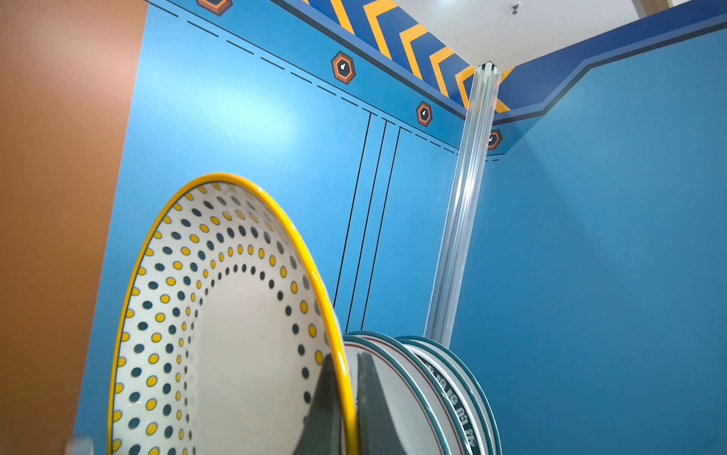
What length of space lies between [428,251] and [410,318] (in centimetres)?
14.5

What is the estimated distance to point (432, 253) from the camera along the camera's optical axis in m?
0.588

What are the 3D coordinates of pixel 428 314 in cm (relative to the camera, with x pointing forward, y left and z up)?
(60.0, -17.2, -20.1)

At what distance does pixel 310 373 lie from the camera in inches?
4.84

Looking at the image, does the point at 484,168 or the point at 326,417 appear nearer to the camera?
the point at 326,417

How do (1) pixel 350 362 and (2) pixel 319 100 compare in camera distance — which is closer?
(1) pixel 350 362

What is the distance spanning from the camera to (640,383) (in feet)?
1.100

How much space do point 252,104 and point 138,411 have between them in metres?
0.333

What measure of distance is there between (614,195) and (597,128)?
10.7 cm

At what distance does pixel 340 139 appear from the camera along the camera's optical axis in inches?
17.22

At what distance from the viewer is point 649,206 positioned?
1.148 feet

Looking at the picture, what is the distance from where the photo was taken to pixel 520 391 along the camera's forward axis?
45.0 centimetres

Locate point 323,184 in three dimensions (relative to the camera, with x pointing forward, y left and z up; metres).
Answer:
(0.431, 0.055, 0.059)

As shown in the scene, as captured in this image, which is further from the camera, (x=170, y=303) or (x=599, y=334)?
(x=599, y=334)

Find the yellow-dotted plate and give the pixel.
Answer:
(220, 334)

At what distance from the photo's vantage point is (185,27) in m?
0.313

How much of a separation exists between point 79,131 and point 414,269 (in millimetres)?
551

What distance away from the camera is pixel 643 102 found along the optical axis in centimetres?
36.9
